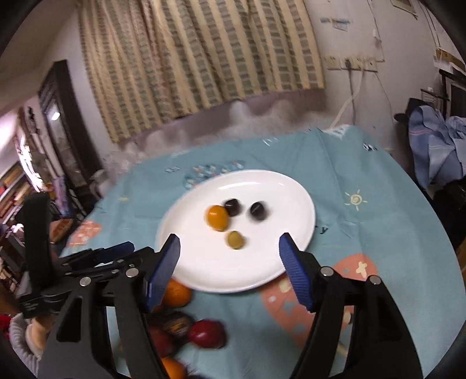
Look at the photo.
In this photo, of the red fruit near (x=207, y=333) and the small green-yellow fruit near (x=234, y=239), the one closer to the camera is the red fruit.
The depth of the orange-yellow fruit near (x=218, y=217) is 0.288 m.
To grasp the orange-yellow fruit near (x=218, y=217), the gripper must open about 0.040 m.
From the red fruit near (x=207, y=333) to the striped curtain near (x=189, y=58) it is 0.992 m.
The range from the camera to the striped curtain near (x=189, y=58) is 0.695 m.
